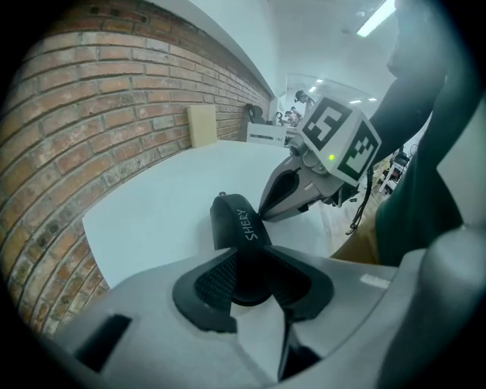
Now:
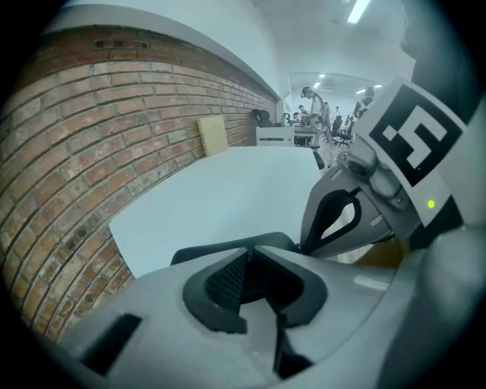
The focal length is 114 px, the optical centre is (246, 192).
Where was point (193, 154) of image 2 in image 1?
[178, 144]
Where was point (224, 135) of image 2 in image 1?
[214, 127]
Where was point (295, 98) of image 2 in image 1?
[289, 99]
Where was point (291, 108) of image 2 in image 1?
[284, 108]
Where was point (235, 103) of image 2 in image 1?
[229, 95]
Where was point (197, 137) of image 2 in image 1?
[184, 126]
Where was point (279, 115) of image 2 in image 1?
[272, 113]
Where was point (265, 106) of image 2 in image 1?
[259, 102]
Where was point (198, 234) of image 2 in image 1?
[179, 240]
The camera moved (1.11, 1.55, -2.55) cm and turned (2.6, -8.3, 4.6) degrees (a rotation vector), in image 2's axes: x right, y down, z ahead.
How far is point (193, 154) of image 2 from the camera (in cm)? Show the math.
Same point in image 1: (178, 144)
Lens distortion: too large to triangulate
Estimated depth ≈ 58.2 cm
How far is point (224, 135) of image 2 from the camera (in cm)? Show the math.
Same point in image 1: (214, 127)
Lens distortion: too large to triangulate
Estimated depth ≈ 67.1 cm
